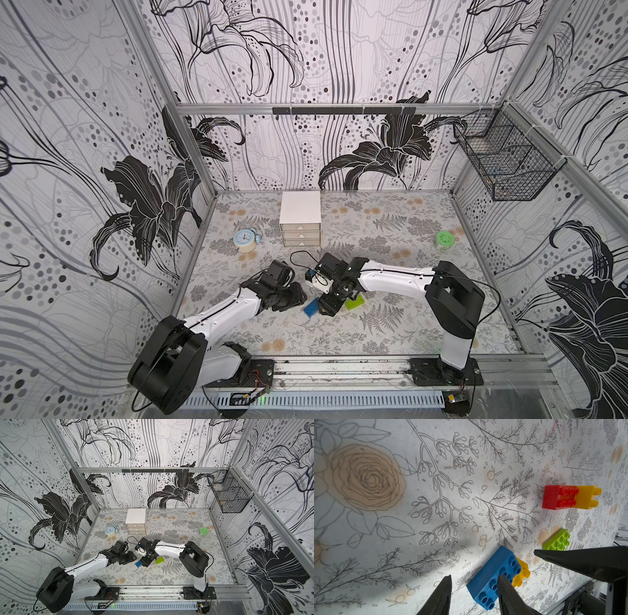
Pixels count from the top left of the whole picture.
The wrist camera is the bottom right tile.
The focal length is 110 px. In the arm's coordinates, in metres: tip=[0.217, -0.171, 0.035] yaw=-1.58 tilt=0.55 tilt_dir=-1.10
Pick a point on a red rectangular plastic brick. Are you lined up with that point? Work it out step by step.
Red rectangular plastic brick: pixel (555, 497)
Going straight down, the gripper lands at: (460, 562)
Offset right in the image ≈ 0.131 m
Offset up in the image ≈ 0.062 m
Image right, in the arm's axes = (cos(yaw), sin(yaw)) = (cos(-1.58), sin(-1.58)) = (-0.009, -1.000)
Image up, in the arm's axes = (-sin(yaw), cos(yaw)) = (1.000, -0.009)
Move = offset right × image right + offset up × image up = 0.131 × (-0.009, -1.000) + 0.062 × (1.000, -0.009) = (0.061, -0.132) m
Target = tip + move = (0.217, -0.171) + (0.061, -0.132) = (0.278, -0.303) m
Length of the move = √(0.061² + (-0.132)²) = 0.145 m
Lined up (within 0.02 m)? 0.145 ≥ 0.02, so no
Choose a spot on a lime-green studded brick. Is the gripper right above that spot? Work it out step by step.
Lime-green studded brick: pixel (556, 541)
Going straight down, the gripper lands at: (460, 562)
Offset right in the image ≈ 0.176 m
Offset up in the image ≈ -0.011 m, ignoring height (the point only appears above the landing spot because of the viewpoint)
Image right, in the arm's axes = (cos(yaw), sin(yaw)) = (cos(-1.58), sin(-1.58)) = (-0.009, -1.000)
Image up, in the arm's axes = (-sin(yaw), cos(yaw)) = (1.000, -0.009)
Move = offset right × image right + offset up × image up = 0.176 × (-0.009, -1.000) + (-0.011) × (1.000, -0.009) = (-0.013, -0.176) m
Target = tip + move = (0.217, -0.171) + (-0.013, -0.176) = (0.204, -0.347) m
Length of the move = √((-0.013)² + (-0.176)²) = 0.176 m
Lined up (within 0.02 m)? 0.176 ≥ 0.02, so no
